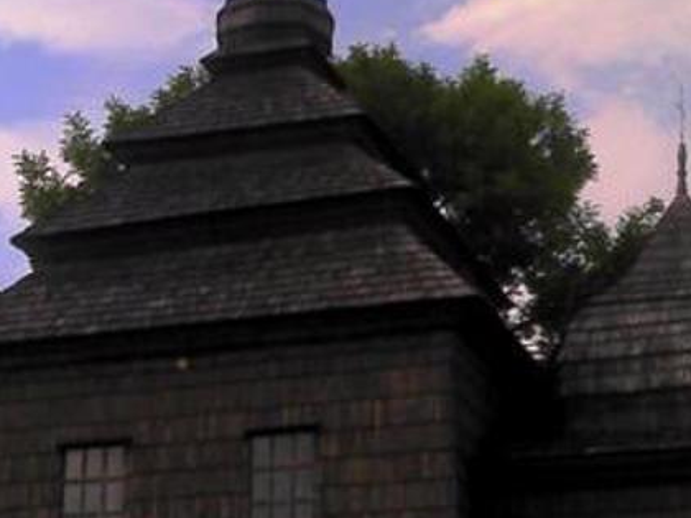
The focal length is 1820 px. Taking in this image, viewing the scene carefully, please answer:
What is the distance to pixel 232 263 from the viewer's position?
64.5 ft

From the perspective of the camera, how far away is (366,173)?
2007 centimetres

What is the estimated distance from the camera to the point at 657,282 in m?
21.3

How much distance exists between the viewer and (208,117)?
2168 cm

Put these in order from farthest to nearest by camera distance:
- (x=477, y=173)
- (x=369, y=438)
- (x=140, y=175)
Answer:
(x=477, y=173) > (x=140, y=175) > (x=369, y=438)

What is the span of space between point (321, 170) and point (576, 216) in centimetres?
924

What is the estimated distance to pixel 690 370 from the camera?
19626 mm

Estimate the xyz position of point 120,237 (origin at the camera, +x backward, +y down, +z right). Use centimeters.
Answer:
(-2053, -25, -253)

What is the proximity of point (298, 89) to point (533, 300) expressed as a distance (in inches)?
302

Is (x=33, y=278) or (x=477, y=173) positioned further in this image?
(x=477, y=173)

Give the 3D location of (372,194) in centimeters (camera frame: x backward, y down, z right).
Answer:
(-1965, -68, 28)

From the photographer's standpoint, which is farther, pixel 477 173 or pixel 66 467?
pixel 477 173

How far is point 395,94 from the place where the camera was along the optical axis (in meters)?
28.7

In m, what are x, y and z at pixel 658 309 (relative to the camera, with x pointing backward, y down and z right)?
(-20.49, 0.57, 3.44)

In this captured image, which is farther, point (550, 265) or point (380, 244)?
point (550, 265)

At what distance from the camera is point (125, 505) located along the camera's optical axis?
18.6 m

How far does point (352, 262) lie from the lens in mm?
18855

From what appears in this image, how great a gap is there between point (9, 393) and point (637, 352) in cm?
680

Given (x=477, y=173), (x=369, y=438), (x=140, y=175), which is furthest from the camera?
(x=477, y=173)

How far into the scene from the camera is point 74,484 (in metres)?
18.9

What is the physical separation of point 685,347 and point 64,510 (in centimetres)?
685

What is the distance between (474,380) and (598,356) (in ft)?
6.01

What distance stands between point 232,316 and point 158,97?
42.9ft
